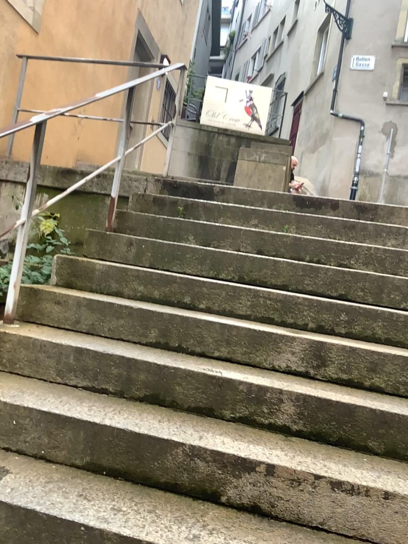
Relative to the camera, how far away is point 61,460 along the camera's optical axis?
174 centimetres

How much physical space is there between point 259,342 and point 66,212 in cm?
200

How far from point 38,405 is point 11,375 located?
0.42 metres

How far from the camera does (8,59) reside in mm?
4439

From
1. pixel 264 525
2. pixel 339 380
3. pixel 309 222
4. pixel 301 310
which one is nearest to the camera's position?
pixel 264 525

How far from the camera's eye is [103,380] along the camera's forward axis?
2049 mm

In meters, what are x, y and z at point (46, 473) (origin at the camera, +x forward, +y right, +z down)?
(1.64, -0.49, 0.62)

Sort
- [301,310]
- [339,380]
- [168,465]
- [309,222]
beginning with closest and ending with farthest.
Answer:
[168,465] → [339,380] → [301,310] → [309,222]

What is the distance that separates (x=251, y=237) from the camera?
3.25 meters

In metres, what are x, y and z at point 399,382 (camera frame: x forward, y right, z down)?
(2.11, 0.77, 0.44)

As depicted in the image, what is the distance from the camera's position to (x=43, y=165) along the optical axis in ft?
16.1

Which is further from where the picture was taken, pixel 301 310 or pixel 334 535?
pixel 301 310

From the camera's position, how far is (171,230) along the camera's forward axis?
10.9 feet

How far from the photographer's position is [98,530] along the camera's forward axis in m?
1.39

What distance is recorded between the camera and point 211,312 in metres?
2.59

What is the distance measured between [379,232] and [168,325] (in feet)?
5.54

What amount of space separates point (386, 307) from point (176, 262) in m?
1.13

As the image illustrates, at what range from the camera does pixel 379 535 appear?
60.8 inches

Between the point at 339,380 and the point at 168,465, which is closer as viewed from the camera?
the point at 168,465

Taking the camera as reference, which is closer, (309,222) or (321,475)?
(321,475)

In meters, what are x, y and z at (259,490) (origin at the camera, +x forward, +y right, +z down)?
(1.61, 0.17, 0.67)

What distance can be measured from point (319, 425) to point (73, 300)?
4.03ft

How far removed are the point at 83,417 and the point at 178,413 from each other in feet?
1.23
